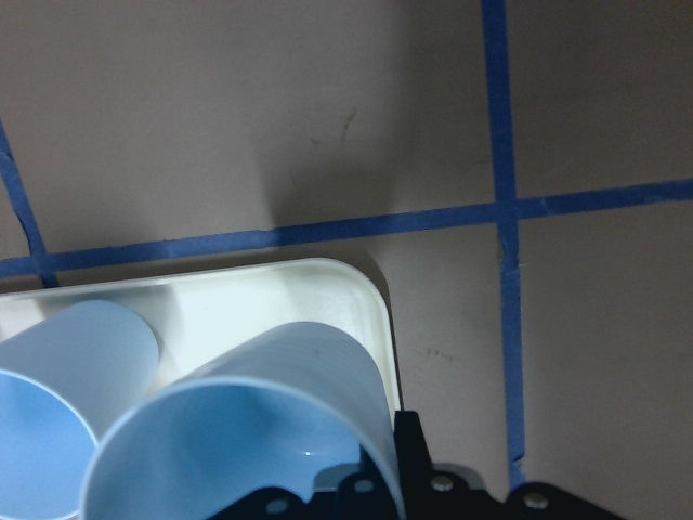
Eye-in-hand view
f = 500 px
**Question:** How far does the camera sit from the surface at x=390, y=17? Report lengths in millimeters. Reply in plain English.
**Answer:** From the lens, the surface at x=390, y=17 is about 206 mm away.

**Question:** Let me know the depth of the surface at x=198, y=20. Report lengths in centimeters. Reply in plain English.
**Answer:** From the viewpoint of this photo, the surface at x=198, y=20 is 21.0 cm away.

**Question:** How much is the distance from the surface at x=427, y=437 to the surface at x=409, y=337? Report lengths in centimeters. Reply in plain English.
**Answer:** The distance separating the surface at x=427, y=437 and the surface at x=409, y=337 is roughly 6.4 cm.

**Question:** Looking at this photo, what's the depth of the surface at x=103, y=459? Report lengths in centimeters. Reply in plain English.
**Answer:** Seen from the camera, the surface at x=103, y=459 lies at a depth of 13.2 cm.

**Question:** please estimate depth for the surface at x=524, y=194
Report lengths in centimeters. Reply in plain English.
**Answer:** Along the camera's viewing axis, the surface at x=524, y=194 is 22.9 cm out.

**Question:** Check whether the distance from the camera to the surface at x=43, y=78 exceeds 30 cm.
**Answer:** no

